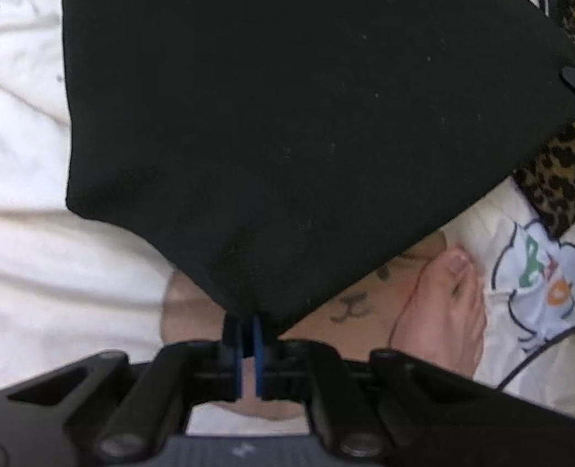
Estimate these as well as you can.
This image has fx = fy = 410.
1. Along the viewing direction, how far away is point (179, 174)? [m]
0.186 metres.
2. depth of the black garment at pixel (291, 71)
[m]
0.208 metres.
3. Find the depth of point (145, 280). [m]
0.202 metres.
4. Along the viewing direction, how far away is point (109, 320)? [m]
0.193 metres.
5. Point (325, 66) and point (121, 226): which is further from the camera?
Point (325, 66).
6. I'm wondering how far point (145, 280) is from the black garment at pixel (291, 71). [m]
0.137 metres.
